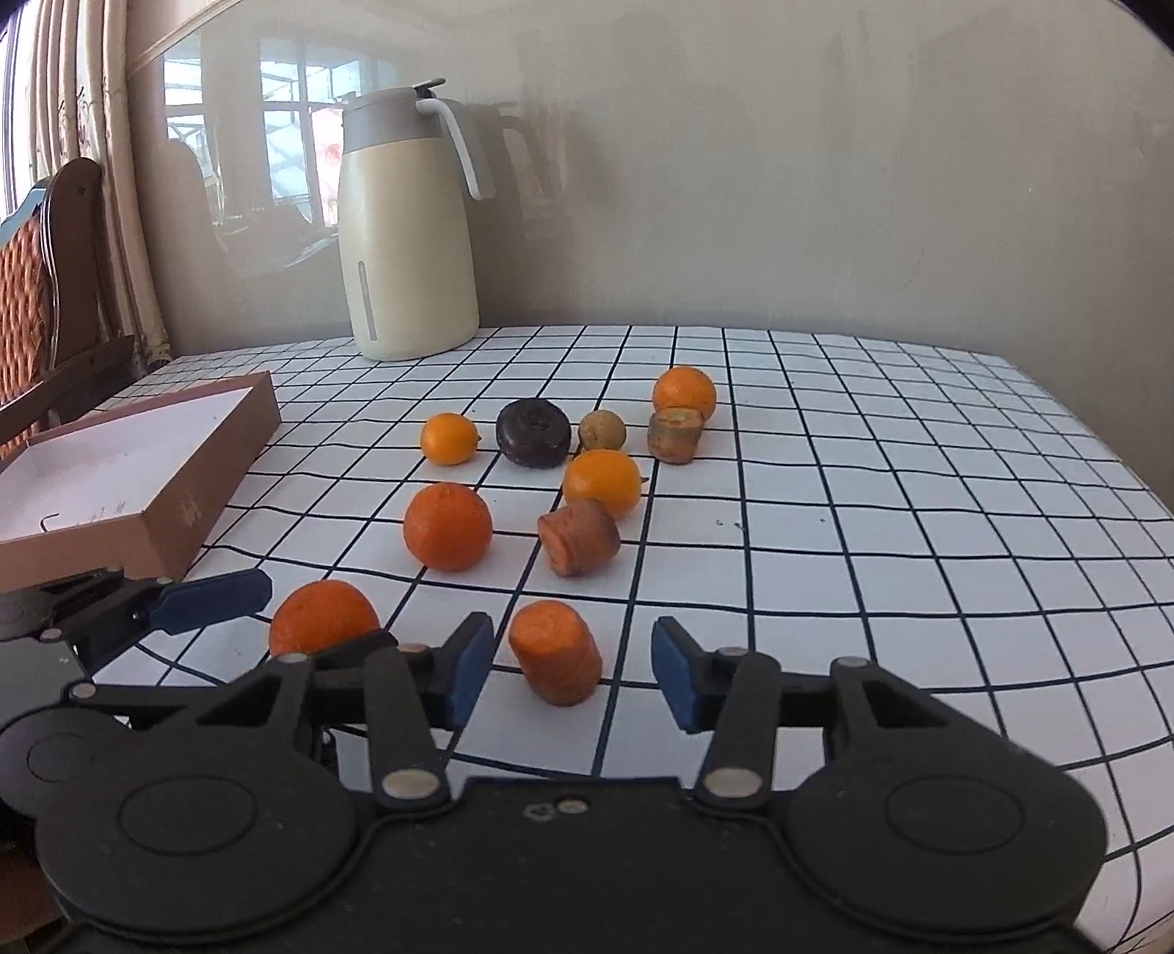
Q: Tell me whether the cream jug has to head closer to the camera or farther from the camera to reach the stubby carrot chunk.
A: closer
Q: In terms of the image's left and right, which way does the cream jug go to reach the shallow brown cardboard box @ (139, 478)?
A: left
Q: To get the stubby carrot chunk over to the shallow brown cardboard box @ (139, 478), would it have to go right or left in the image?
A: left
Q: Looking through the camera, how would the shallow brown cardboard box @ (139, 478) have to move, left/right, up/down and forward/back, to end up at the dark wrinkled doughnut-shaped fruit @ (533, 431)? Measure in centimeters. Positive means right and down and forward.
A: (+33.0, -2.0, -4.1)
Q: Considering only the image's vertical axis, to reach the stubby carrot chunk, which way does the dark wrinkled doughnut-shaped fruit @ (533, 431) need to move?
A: down
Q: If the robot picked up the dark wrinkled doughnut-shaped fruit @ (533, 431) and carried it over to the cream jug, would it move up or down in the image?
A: up
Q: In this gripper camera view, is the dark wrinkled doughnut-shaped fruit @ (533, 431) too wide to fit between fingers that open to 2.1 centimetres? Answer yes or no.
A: Yes
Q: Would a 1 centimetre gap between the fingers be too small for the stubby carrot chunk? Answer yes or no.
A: Yes
